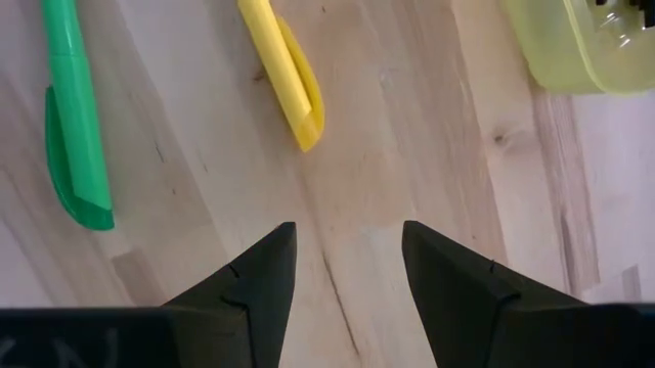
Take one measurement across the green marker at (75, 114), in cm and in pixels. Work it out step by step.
True span ≈ 1.8 cm
Edge pixels: (45, 119), (97, 111)
Apparent span = √((97 − 45)² + (119 − 111)²) = 53 px
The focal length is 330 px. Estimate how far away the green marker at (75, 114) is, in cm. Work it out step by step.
Depth = focal length × true span ÷ apparent span = 330 × 1.8 ÷ 53 = 11.2 cm
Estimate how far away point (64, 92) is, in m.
0.116
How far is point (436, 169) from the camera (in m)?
0.163
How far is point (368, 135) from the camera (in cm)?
15.2
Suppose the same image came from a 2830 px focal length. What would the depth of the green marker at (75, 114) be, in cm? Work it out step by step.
Depth = focal length × true span ÷ apparent span = 2830 × 1.8 ÷ 53 = 96.1 cm
